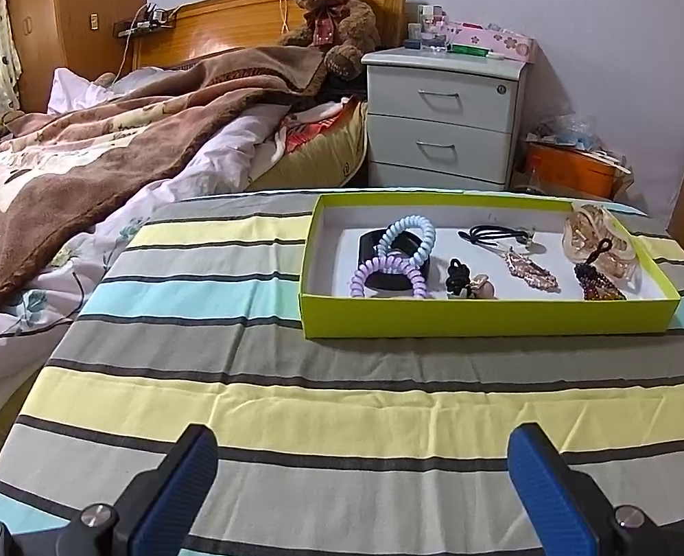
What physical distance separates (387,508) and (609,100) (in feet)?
4.84

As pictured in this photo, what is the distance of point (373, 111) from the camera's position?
1.07m

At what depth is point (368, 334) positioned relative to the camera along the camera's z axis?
0.27 m

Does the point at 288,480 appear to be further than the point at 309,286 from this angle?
No

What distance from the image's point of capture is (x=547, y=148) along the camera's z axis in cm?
115.1

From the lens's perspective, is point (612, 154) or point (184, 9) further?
point (184, 9)

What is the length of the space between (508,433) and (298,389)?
0.397 feet

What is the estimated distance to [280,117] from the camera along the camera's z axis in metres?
0.98

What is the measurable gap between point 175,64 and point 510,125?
1625mm

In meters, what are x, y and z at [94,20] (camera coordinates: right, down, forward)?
(-1.250, -1.321, 1.564)

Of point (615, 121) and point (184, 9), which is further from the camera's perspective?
point (184, 9)

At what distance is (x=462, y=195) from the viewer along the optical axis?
14.47 inches

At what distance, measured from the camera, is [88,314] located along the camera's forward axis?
299 millimetres

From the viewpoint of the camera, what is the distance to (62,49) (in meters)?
1.49

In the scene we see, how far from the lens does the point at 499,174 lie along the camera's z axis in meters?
1.02

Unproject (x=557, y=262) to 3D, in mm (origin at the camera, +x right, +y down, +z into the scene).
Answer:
(186, -16, 332)

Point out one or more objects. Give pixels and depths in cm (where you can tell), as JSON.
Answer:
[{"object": "white nightstand", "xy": [442, 123], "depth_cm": 101.3}, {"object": "lime-green tray", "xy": [490, 319], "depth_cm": 25.3}, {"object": "black bangle", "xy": [370, 247]}, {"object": "lilac coil hair tie", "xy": [387, 278]}, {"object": "striped cloth", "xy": [368, 425], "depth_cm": 21.4}, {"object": "gold leaf clip", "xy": [531, 269], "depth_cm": 31.8}]

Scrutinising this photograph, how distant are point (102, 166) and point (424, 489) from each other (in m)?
0.90
